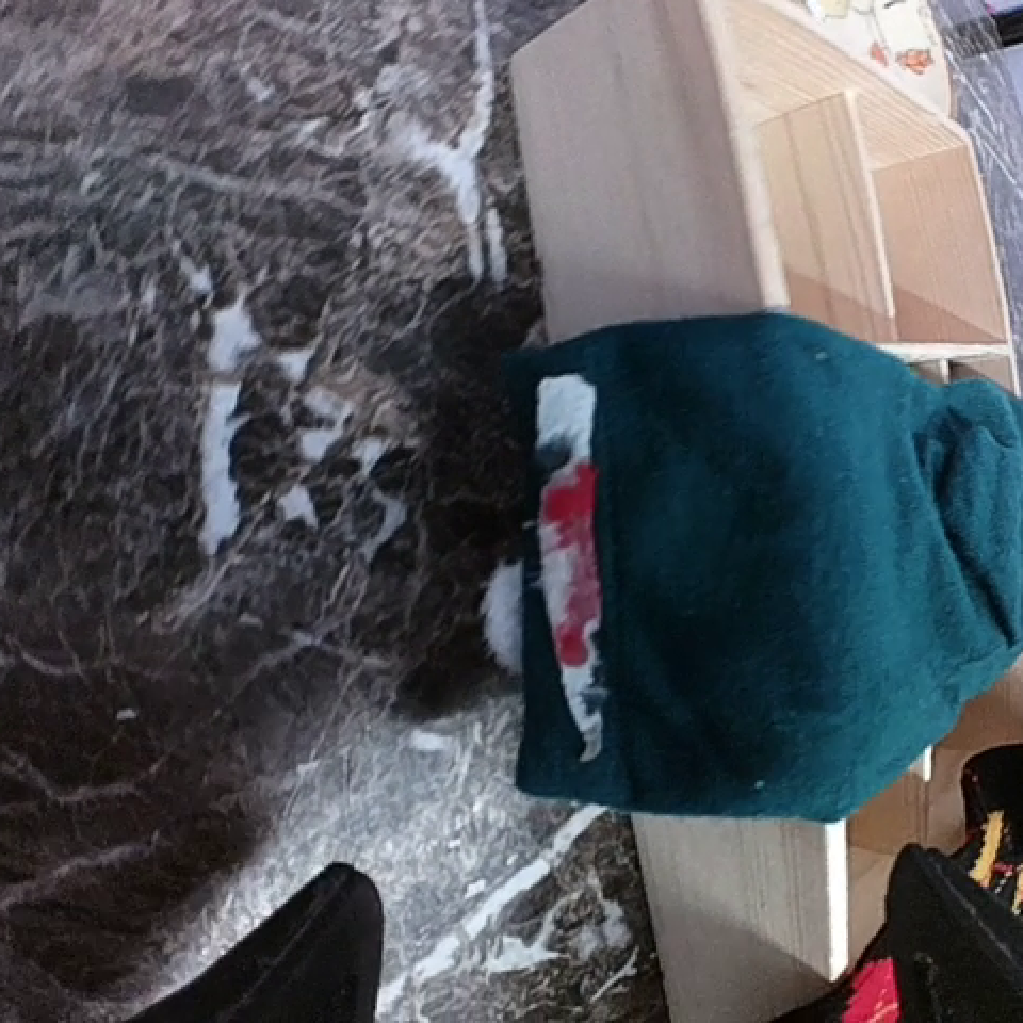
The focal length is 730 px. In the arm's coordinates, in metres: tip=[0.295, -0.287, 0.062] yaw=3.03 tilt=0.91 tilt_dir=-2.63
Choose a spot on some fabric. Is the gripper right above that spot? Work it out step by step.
Fabric: at (781, 555)
Going straight down, the gripper lands at: (435, 808)
Error right in the image ≈ 0.031 m
Error up in the image ≈ 0.046 m
Image right, in the arm's axes = (cos(yaw), sin(yaw)) = (cos(3.03), sin(3.03)) = (-0.994, 0.111)
Image up, in the arm's axes = (-sin(yaw), cos(yaw)) = (-0.111, -0.994)
Move = error right * image right + error up * image up = 0.031 * (-0.994, 0.111) + 0.046 * (-0.111, -0.994) = (-0.036, -0.042) m
Goal = tip + move = (0.295, -0.287) + (-0.036, -0.042) = (0.259, -0.329) m
Distance to move = sqrt((-0.036)^2 + (-0.042)^2) = 0.055 m
Lined up (within 0.02 m)? 0.055 >= 0.02, so no
